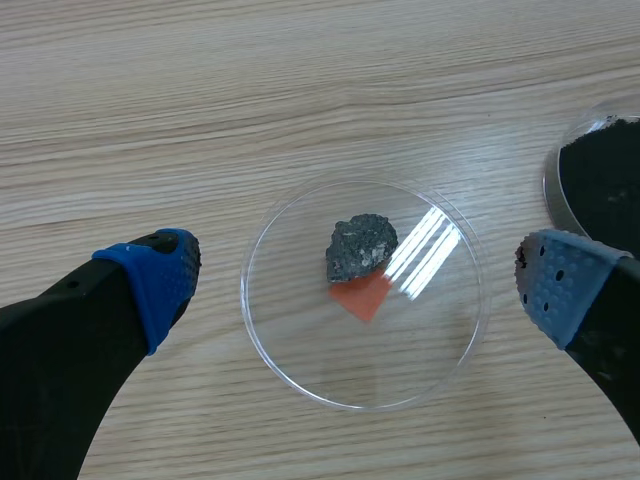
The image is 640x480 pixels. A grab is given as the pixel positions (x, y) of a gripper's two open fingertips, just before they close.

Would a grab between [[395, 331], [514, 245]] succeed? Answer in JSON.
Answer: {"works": false, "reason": "misses"}

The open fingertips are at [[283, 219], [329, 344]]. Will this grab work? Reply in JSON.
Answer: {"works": false, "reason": "slips"}

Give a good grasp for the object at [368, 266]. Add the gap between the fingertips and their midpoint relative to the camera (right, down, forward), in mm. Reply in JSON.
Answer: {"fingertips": [[335, 210], [383, 309]], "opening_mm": 43, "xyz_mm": [13, 4, 149]}

